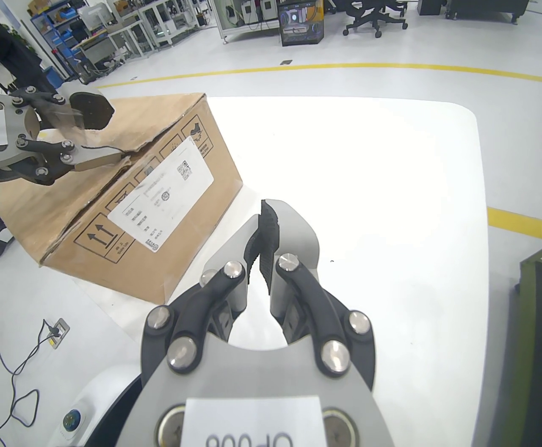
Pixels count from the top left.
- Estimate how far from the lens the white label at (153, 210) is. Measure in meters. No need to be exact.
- Approx. 0.23 meters.
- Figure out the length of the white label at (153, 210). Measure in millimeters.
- Approx. 127 millimeters.
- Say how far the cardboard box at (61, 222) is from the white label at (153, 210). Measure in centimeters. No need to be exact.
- Approx. 8 centimeters.
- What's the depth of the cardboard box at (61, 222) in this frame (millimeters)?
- Approx. 167 millimeters.
